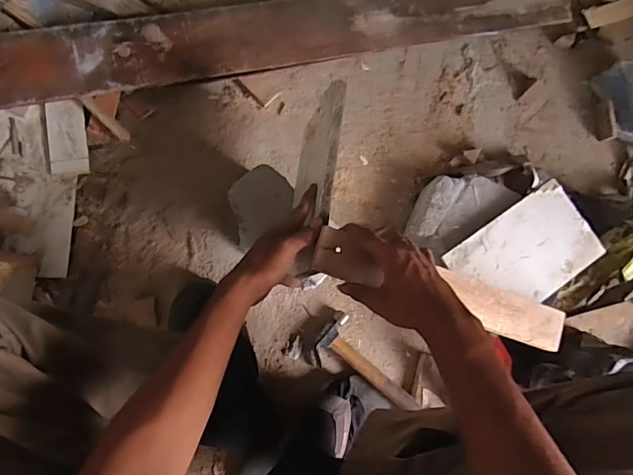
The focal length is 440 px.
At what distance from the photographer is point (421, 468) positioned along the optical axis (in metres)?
0.466

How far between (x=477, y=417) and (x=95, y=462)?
311 millimetres

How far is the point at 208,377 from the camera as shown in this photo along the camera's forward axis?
390 millimetres

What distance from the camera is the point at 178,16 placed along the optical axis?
0.707m

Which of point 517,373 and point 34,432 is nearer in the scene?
point 34,432

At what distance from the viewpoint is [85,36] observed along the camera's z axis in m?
0.652

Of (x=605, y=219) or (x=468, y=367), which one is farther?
(x=605, y=219)

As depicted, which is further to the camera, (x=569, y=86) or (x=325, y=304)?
(x=569, y=86)

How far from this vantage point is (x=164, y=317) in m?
0.663

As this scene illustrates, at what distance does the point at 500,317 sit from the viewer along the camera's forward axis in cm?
57.3

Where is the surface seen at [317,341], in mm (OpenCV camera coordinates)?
(-2, 168, 703)

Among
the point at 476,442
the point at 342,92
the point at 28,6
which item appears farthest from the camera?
the point at 28,6

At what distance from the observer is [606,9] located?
0.956 metres

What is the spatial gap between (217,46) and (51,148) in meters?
0.313

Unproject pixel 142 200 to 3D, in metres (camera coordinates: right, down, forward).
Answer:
(-0.285, -0.060, 0.685)

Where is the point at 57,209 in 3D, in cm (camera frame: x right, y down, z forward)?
(-40.9, -4.5, 64.3)

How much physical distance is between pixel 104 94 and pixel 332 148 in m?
0.392

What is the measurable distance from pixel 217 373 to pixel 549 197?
2.058ft

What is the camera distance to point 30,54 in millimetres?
621

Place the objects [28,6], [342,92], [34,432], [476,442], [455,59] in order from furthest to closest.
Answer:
1. [455,59]
2. [28,6]
3. [342,92]
4. [476,442]
5. [34,432]

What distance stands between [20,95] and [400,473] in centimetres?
71.3

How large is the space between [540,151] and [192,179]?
2.109 ft

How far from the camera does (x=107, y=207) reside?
0.666 metres
